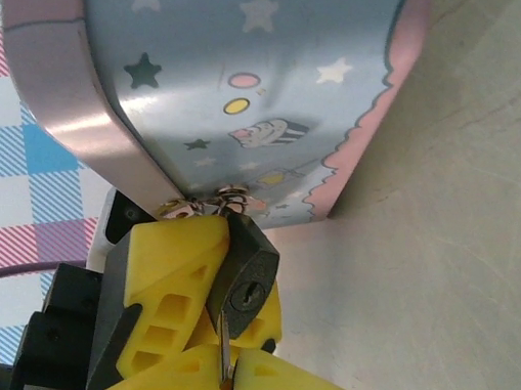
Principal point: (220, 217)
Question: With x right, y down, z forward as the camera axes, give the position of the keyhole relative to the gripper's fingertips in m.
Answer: [0.007, -0.011, 0.029]

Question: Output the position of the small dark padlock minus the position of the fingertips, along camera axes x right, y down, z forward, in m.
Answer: [0.005, -0.019, 0.025]

